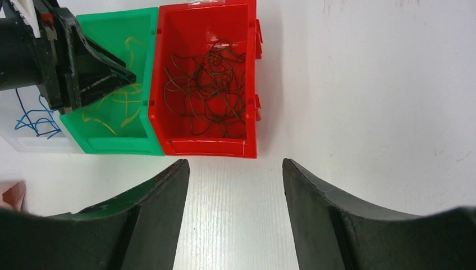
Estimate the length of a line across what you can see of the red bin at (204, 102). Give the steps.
Physical span ≈ 11.8 cm
Opposite edges: (153, 76), (254, 79)
Span in pixels = sqrt((254 - 153)^2 + (79 - 76)^2) = 101 px
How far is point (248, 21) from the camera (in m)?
0.268
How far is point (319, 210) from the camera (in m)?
0.083
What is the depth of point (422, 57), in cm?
30.1
